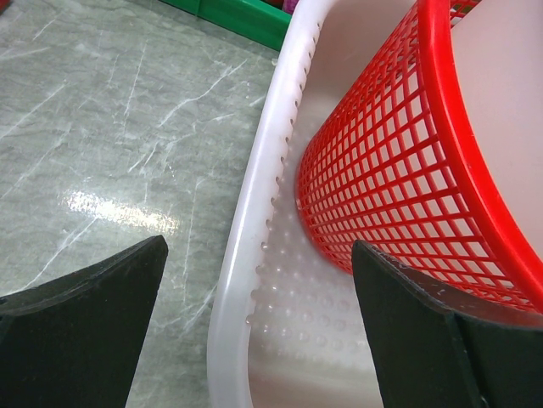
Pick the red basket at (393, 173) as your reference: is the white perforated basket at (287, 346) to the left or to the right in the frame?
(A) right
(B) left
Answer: B
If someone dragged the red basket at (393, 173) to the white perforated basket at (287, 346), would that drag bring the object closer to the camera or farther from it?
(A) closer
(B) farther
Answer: B
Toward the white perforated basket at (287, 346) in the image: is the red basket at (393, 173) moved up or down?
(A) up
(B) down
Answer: B
